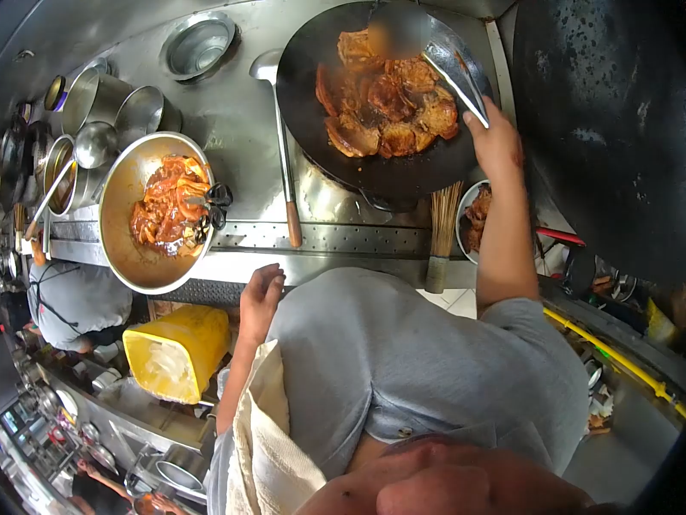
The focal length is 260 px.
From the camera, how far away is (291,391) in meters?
0.258

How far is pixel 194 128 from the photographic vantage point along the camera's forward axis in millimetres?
560

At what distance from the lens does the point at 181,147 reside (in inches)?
18.92

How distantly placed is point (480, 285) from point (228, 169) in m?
0.624

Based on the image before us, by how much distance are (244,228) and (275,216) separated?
0.289 ft

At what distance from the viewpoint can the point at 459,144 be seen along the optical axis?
0.526m

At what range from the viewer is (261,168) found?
1.967 feet

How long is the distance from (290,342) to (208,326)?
3.514ft

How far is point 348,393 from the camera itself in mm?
231

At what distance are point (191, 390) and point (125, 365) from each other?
0.781 m

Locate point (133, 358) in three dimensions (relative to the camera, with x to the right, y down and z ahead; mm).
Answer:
(-995, 513, 902)

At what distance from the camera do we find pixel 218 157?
59.4cm

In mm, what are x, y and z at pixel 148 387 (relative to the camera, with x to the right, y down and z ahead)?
(-942, 667, 919)

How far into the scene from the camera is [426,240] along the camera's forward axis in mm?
659

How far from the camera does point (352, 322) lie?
0.305m

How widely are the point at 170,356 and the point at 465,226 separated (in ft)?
4.284

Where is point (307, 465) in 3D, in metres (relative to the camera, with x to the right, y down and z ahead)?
(-0.023, 0.163, 0.158)

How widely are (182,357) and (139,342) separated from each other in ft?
0.775
